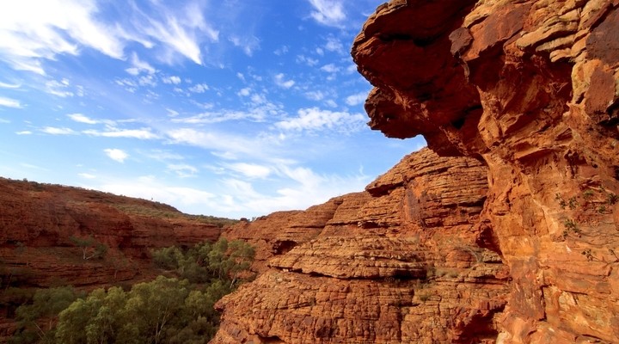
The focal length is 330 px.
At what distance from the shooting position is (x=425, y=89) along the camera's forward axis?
10766 millimetres

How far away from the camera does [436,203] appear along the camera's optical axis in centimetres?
2080

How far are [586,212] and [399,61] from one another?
237 inches

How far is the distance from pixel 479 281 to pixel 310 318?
8391 mm

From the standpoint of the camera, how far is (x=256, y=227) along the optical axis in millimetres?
57000

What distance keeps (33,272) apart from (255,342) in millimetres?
28486

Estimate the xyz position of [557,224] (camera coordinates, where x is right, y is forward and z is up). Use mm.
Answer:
(5459, 7156, -1145)

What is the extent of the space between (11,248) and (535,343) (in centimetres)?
4347

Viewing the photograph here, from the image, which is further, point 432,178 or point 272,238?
point 272,238

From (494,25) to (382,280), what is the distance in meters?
13.0

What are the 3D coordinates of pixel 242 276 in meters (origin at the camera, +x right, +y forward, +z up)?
(-8.52, 41.56, -13.35)

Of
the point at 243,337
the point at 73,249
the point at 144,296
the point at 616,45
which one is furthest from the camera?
the point at 73,249

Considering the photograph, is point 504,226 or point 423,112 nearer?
point 504,226

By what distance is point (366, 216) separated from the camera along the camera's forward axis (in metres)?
28.8

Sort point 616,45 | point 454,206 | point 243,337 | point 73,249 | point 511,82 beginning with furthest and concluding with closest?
point 73,249
point 454,206
point 243,337
point 511,82
point 616,45

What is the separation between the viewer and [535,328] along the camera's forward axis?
729 centimetres

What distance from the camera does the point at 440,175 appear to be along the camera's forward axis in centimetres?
2178

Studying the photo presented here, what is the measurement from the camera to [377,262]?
56.3 feet

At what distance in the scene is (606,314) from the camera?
5809mm

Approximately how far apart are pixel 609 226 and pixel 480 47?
4354 mm

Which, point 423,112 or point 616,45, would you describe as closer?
point 616,45

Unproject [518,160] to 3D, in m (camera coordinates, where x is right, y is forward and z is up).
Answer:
(5.26, 8.16, 0.29)

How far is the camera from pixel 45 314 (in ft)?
83.1
